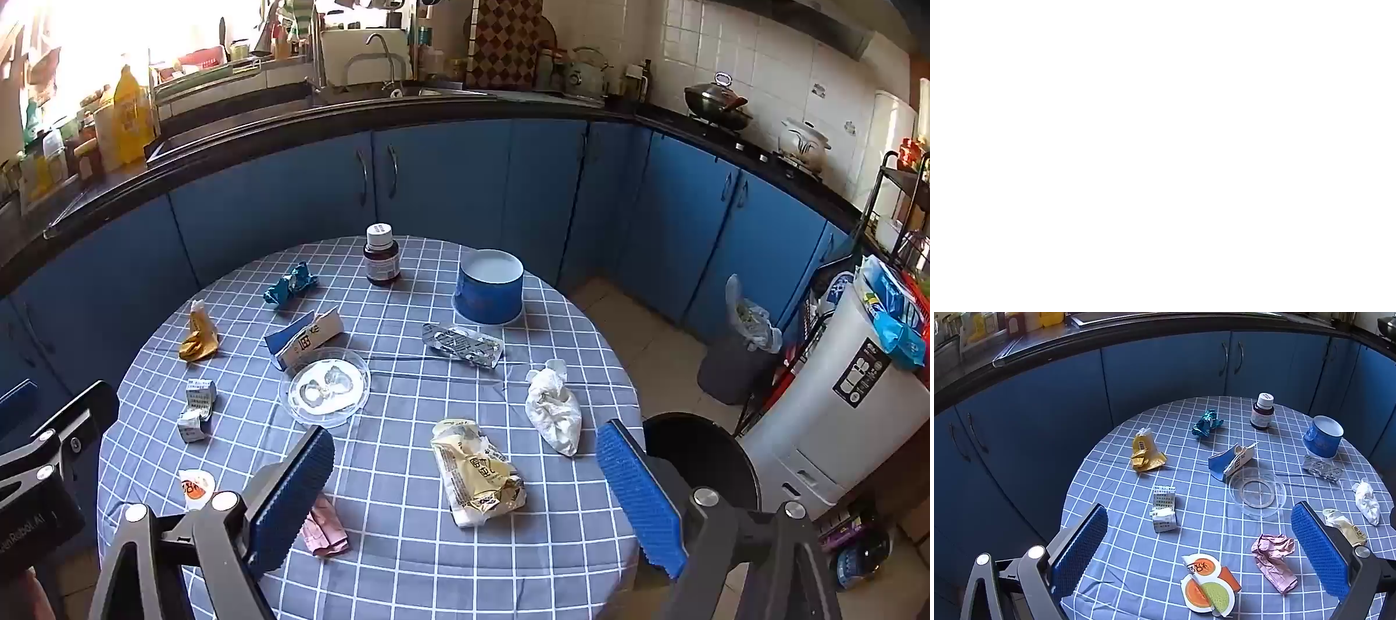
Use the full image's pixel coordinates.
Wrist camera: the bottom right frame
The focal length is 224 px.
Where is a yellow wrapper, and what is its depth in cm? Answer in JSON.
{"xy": [1145, 451], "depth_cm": 36.0}
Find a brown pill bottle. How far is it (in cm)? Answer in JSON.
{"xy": [1262, 411], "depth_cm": 42.9}
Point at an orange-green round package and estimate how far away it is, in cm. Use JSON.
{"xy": [1208, 585], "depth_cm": 19.1}
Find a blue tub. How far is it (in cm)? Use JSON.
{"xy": [1323, 436], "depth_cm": 38.0}
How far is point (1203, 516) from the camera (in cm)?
29.4
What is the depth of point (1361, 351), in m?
1.064
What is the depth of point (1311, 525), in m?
0.090
